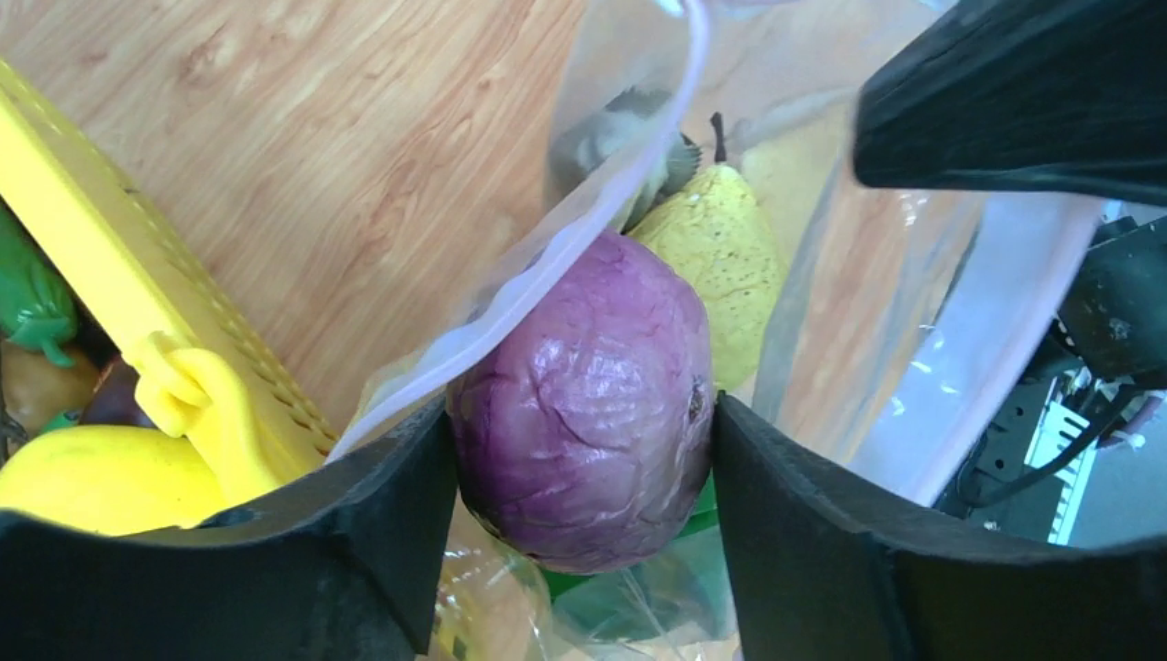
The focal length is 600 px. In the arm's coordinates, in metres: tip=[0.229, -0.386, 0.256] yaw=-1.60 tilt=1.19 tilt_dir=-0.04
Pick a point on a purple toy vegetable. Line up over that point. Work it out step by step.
Purple toy vegetable: at (586, 400)
Where the gripper would land: (588, 405)
Error right in the picture ≈ -0.001 m
Error up in the picture ≈ -0.006 m
Picture right, in the arm's axes = (cos(yaw), sin(yaw)) = (cos(-1.60), sin(-1.60)) = (-0.029, -1.000)
Picture up, in the arm's axes = (-sin(yaw), cos(yaw)) = (1.000, -0.029)
Move = error right · picture right + error up · picture up = -0.001 · (-0.029, -1.000) + (-0.006) · (1.000, -0.029) = (-0.006, 0.001) m
New position = tip + move = (0.229, -0.386) + (-0.006, 0.001) = (0.223, -0.385) m
Length of the move = √((-0.006)² + 0.001²) = 0.006 m
Lined up to begin with (within 0.02 m)? 0.006 < 0.02, so yes
